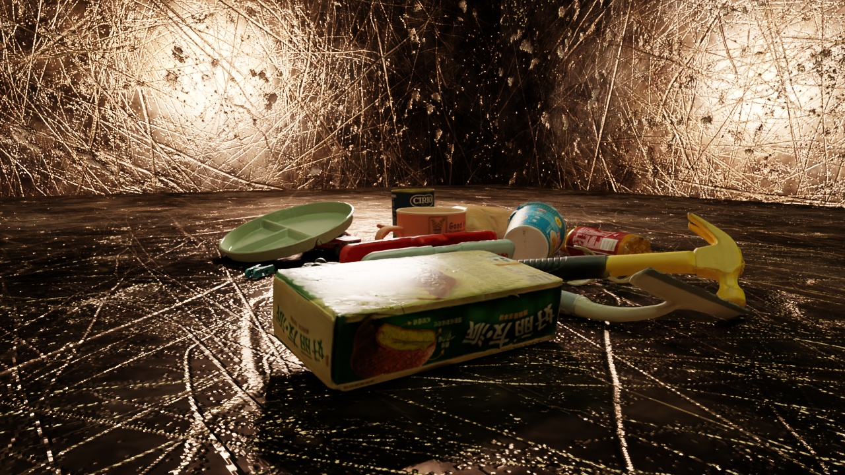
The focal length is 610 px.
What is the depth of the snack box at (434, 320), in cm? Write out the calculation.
Edges: (273, 333), (560, 306)
Physical span ≈ 25.4 cm
Span in pixels = sqrt((560 - 273)^2 + (333 - 306)^2) = 288 px
Depth = focal length * physical span / span in pixels = 610 * 25.4 / 288 = 53.8 cm
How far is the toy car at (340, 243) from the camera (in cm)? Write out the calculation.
Edges: (315, 247), (361, 238)
Physical span ≈ 8.1 cm
Span in pixels = sqrt((361 - 315)^2 + (247 - 238)^2) = 47 px
Depth = focal length * physical span / span in pixels = 610 * 8.1 / 47 = 105.1 cm
